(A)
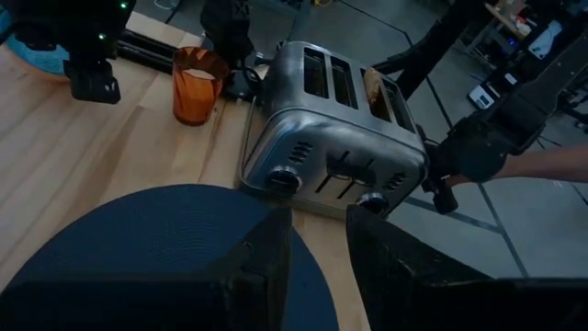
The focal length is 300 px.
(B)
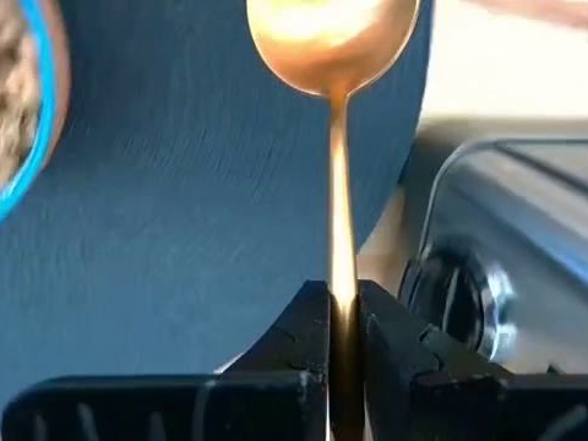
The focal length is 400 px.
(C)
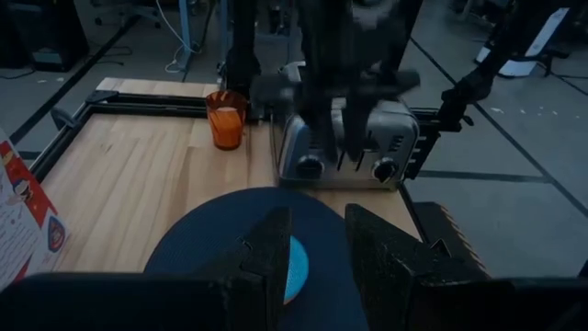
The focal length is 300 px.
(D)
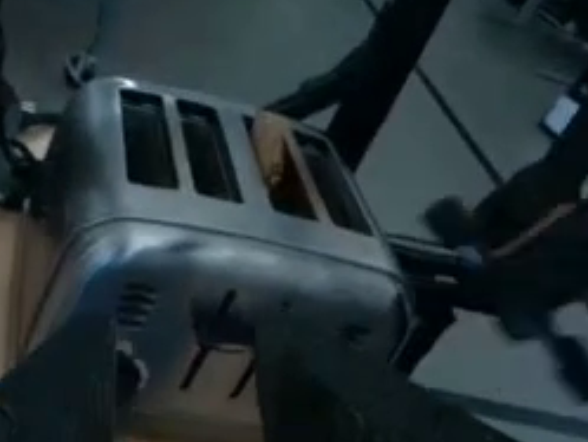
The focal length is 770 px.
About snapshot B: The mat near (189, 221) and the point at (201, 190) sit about 17 mm from each other.
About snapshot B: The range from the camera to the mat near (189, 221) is 194 mm.
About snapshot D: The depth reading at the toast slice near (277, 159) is 611 mm.
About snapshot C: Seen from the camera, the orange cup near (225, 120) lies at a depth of 644 mm.
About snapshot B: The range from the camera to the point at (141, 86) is 165 mm.
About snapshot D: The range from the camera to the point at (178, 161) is 560 mm.
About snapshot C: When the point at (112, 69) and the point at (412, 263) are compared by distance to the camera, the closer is the point at (412, 263).
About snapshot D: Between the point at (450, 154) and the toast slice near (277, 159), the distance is 3094 mm.
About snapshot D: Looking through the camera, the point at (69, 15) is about 3199 mm away.
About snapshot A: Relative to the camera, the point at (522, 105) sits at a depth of 410 mm.
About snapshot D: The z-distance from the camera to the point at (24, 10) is 3063 mm.
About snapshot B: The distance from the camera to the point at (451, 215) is 160 mm.
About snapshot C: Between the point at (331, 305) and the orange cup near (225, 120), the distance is 422 mm.
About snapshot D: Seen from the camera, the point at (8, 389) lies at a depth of 74 mm.
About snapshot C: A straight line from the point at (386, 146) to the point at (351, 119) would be 267 mm long.
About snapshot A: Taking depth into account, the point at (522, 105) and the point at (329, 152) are 276 mm apart.
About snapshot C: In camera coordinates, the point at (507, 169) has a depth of 2235 mm.
